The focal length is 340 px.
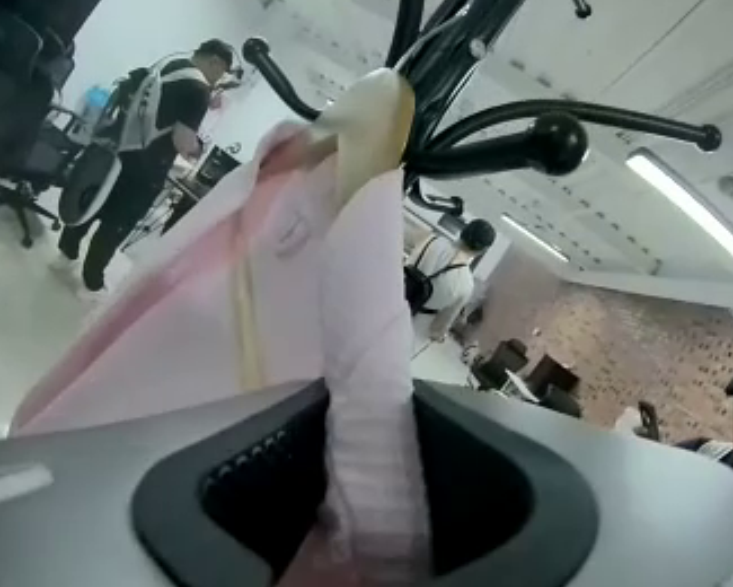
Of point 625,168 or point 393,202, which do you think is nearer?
point 393,202

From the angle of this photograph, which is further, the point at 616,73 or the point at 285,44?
the point at 285,44

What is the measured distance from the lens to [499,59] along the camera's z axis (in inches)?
79.84

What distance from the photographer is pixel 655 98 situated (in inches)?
55.29

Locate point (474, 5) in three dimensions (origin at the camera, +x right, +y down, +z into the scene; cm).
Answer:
(6.9, -17.7, 16.0)

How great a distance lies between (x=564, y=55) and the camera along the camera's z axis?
1.60 meters

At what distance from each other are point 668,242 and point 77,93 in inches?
231.13

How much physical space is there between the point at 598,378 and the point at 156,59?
5718 mm

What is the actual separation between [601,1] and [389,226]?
2030 millimetres

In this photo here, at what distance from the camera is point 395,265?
0.336 feet

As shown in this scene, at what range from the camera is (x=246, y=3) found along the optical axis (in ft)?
9.57

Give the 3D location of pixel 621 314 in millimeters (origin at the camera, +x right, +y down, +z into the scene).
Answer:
(2960, 366, 3491)

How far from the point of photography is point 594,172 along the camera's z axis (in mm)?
2653

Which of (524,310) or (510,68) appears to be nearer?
(510,68)

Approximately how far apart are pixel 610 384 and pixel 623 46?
10.248ft

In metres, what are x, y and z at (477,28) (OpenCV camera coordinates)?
(0.068, -0.159, 0.162)

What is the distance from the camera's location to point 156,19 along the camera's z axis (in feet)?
7.43

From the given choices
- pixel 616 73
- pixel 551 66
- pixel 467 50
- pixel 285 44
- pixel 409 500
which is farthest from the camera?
pixel 285 44

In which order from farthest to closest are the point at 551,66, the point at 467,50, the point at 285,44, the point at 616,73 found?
the point at 285,44 > the point at 551,66 > the point at 616,73 > the point at 467,50

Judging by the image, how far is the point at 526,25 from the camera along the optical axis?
1570 millimetres

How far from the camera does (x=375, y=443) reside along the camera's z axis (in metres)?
0.10

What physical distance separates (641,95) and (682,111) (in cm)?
26.4

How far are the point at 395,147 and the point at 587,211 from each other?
4274mm
